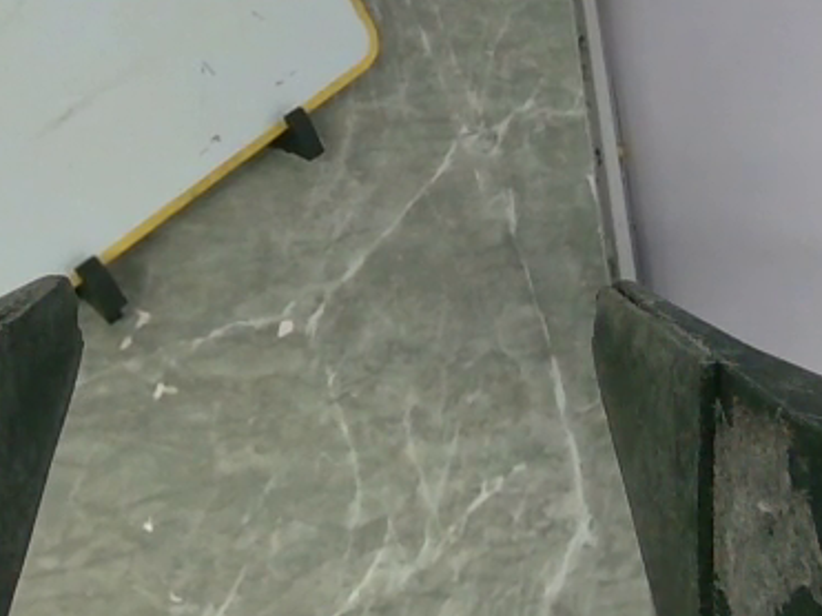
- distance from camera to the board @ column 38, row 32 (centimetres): 44.0
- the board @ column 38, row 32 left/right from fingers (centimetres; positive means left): 16.5
